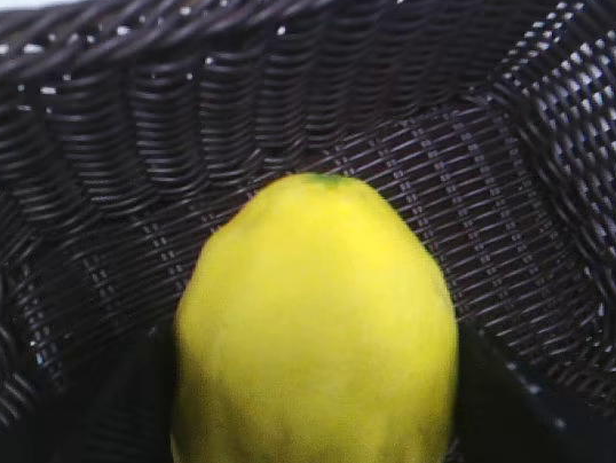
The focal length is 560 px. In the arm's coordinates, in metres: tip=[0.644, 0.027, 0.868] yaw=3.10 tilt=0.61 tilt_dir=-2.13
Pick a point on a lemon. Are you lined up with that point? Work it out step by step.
Lemon: at (358, 422)
Going straight down, the gripper lands at: (314, 369)
Gap right in the image ≈ -0.001 m
Gap up in the image ≈ -0.006 m
Image right, in the arm's axes = (cos(yaw), sin(yaw)) = (cos(3.10), sin(3.10)) = (-0.999, 0.042)
Image up, in the arm's axes = (-sin(yaw), cos(yaw)) = (-0.042, -0.999)
Move = gap right * image right + gap up * image up = -0.001 * (-0.999, 0.042) + (-0.006) * (-0.042, -0.999) = (0.001, 0.006) m
New position = tip + move = (0.644, 0.027) + (0.001, 0.006) = (0.645, 0.033) m
Distance to move = sqrt(0.001^2 + 0.006^2) = 0.006 m
Lined up (within 0.02 m)? 0.006 < 0.02, so yes
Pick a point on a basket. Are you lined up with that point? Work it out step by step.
Basket: at (490, 89)
Going straight down, the gripper lands at: (314, 369)
Gap right in the image ≈ 0.117 m
Gap up in the image ≈ 0.112 m
Image right, in the arm's axes = (cos(yaw), sin(yaw)) = (cos(3.10), sin(3.10)) = (-0.999, 0.042)
Image up, in the arm's axes = (-sin(yaw), cos(yaw)) = (-0.042, -0.999)
Move = gap right * image right + gap up * image up = 0.117 * (-0.999, 0.042) + 0.112 * (-0.042, -0.999) = (-0.122, -0.107) m
New position = tip + move = (0.644, 0.027) + (-0.122, -0.107) = (0.522, -0.080) m
Distance to move = sqrt((-0.122)^2 + (-0.107)^2) = 0.162 m
Lined up (within 0.02 m)? 0.162 >= 0.02, so no
